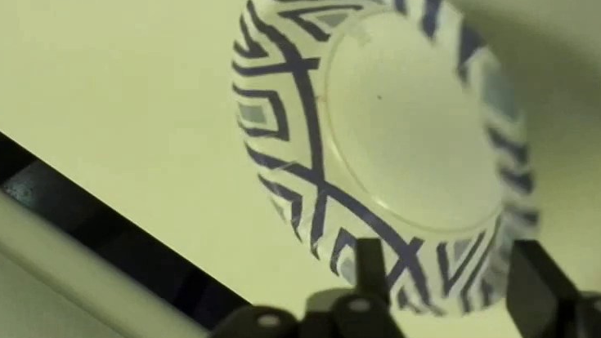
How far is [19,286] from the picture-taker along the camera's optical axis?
0.402m

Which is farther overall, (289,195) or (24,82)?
(24,82)

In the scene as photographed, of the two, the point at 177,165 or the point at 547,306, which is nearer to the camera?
the point at 547,306

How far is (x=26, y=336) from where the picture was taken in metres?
0.385

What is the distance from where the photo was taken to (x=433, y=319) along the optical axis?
322 millimetres

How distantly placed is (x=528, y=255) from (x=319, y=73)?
0.502 ft

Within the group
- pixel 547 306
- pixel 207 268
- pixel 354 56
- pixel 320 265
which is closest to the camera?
pixel 547 306

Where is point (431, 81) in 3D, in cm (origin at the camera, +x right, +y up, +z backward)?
(5.7, 3.8, -26.2)

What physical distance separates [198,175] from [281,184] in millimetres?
72

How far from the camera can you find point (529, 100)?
0.256 metres

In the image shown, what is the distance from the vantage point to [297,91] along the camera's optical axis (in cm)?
28.3

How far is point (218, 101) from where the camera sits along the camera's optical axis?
0.318m

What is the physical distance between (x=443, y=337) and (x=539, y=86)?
0.490ft

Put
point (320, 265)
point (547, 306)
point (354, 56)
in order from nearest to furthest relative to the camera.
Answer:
point (547, 306), point (354, 56), point (320, 265)

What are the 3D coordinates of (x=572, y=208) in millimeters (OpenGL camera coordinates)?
(124, -18, -267)

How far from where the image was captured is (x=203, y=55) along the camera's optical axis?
0.311m

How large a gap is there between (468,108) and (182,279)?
0.735 ft

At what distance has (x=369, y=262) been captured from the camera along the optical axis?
5.82 inches

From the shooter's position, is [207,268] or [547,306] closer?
[547,306]

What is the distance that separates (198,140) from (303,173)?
0.238ft

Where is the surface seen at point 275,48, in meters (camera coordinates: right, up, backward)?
(-0.011, 0.053, -0.272)

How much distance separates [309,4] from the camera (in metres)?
0.254

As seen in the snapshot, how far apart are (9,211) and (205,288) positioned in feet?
0.471
